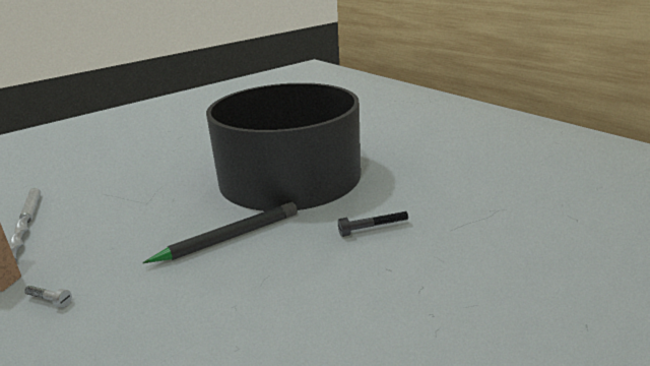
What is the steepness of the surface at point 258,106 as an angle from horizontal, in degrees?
90
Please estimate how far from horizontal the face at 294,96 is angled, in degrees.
90
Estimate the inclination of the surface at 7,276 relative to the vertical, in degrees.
0
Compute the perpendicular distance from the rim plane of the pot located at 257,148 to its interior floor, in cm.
5.2
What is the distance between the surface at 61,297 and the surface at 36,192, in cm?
14.7
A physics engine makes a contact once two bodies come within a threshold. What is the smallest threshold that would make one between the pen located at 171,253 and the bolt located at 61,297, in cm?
3.9
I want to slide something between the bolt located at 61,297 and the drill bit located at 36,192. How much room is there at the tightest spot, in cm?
4.0
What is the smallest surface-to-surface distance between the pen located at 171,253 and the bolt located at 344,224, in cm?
3.3
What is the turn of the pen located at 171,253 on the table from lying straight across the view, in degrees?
33
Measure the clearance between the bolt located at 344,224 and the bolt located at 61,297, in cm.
15.3
